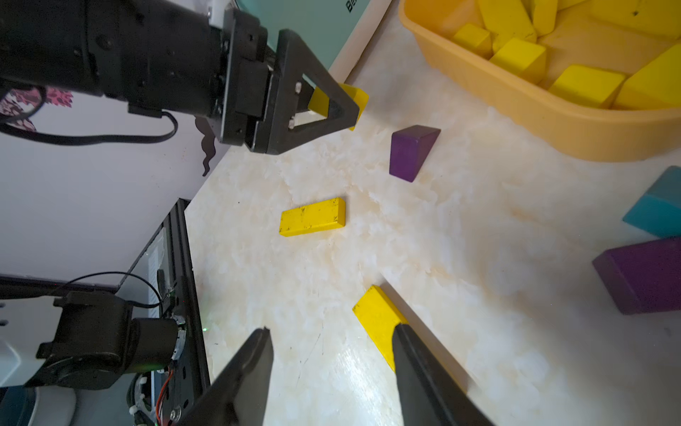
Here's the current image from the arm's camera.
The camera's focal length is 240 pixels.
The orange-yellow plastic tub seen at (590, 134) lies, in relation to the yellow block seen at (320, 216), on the right side of it in the image.
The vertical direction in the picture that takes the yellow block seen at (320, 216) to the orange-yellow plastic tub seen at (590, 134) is up.
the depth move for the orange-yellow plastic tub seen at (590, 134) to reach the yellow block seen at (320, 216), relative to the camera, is farther
